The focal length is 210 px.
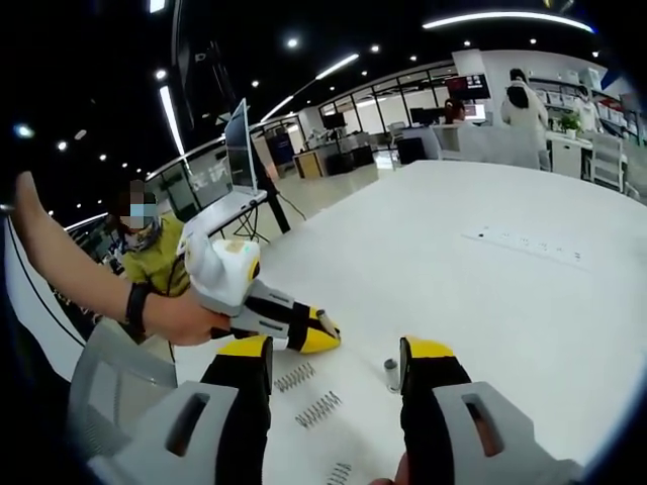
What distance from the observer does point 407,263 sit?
1.159 ft

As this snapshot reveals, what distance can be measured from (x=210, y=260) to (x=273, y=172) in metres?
5.873

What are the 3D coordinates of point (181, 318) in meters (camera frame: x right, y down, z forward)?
(-0.171, 0.081, 0.188)

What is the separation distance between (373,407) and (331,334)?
0.346 ft

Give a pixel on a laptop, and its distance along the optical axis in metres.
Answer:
(241, 152), 0.487 metres

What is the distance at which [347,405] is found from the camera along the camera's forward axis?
18.1 cm

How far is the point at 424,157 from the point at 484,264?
4.435m

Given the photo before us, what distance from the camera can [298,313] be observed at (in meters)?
0.253

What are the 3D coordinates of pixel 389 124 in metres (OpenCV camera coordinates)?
(1.493, -3.202, 4.819)

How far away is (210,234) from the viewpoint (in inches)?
17.38

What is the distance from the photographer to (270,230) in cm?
262.0

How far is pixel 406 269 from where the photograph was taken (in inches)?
13.42

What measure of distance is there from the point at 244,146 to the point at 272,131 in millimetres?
5725

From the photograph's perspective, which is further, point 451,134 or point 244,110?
point 451,134

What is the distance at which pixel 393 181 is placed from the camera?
2.539 ft

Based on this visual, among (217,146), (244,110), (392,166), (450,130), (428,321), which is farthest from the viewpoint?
(217,146)

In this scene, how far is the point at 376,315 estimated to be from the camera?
0.918ft

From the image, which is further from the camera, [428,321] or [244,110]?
[244,110]
